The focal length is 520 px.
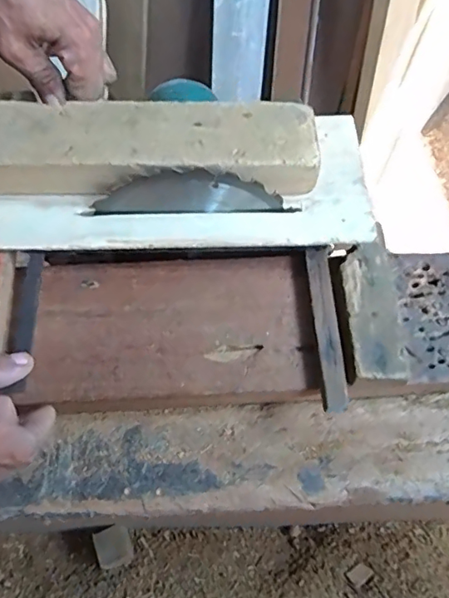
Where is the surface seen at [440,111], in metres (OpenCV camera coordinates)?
(0.653, -0.568, 1.592)

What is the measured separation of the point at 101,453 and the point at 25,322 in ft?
0.355

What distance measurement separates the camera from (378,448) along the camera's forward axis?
38.1 cm

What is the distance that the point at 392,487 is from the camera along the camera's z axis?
1.211 ft

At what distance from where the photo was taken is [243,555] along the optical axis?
0.690 meters

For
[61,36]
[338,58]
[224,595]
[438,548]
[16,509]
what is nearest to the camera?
[16,509]

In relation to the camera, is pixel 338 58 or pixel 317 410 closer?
pixel 317 410

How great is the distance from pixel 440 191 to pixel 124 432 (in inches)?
51.31

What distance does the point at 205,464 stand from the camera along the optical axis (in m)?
0.372

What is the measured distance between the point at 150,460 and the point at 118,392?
5.6 cm

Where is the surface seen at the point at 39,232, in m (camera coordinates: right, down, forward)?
(-0.139, -0.050, 0.391)

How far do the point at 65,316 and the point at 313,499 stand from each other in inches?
8.73

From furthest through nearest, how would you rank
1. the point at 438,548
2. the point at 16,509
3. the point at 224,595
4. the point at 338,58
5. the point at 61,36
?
the point at 338,58 > the point at 438,548 > the point at 224,595 > the point at 61,36 > the point at 16,509

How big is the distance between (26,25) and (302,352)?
31.7 centimetres

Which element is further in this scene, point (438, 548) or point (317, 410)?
point (438, 548)

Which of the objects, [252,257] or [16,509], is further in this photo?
[252,257]

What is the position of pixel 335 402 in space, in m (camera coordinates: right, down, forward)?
(0.074, 0.069, 0.350)

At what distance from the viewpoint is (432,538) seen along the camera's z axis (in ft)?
2.391

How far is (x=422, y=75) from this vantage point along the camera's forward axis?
1468 mm

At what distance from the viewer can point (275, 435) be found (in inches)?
15.12

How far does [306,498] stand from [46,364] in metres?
0.205

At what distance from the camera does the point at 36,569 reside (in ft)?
2.156

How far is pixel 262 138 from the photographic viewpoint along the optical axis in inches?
15.24
